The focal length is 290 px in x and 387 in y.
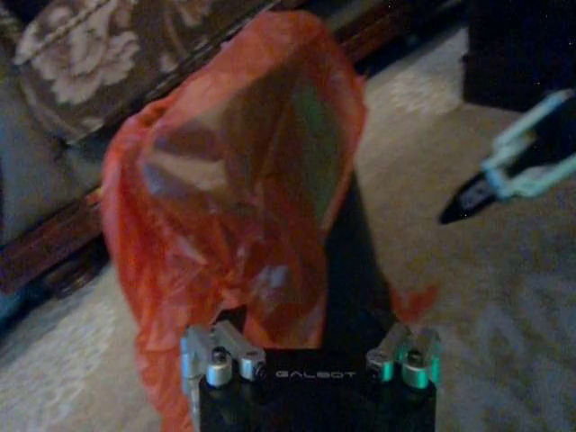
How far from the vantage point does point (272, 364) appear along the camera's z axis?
0.134 meters

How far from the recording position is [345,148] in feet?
0.763

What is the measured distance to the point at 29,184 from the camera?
2.287 feet

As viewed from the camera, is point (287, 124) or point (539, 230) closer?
point (287, 124)

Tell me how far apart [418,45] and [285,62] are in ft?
3.223

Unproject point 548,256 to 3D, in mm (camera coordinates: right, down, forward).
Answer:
(290, 32, 331)

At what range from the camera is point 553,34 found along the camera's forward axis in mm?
454

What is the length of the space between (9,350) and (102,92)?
55.0cm

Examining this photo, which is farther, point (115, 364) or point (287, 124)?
point (115, 364)

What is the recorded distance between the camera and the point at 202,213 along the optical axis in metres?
0.213

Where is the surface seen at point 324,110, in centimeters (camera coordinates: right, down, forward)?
(2.4, -6.3, 22.6)

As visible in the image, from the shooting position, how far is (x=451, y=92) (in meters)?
0.690

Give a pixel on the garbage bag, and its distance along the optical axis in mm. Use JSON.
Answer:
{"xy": [234, 180], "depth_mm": 206}

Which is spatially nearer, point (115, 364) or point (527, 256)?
point (527, 256)

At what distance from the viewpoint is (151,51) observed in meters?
0.640

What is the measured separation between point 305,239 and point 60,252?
814mm

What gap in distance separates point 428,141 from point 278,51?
47.3cm

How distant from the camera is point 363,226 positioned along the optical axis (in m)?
0.332

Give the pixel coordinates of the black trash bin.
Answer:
[357, 253]
